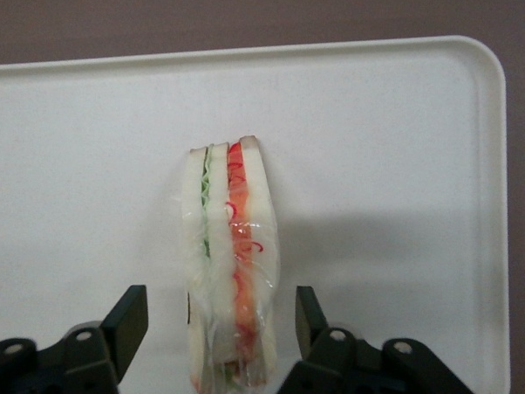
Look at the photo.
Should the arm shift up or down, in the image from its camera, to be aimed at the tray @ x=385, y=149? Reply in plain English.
Camera frame says up.
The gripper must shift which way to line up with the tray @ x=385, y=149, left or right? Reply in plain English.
Right, as far as I can tell.
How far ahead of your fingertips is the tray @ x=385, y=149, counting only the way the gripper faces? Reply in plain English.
Approximately 78 mm.
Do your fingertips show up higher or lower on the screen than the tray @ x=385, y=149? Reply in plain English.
In the picture, the fingertips appear lower than the tray @ x=385, y=149.
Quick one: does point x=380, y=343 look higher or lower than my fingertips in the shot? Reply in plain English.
In the shot, point x=380, y=343 appears lower than the fingertips.
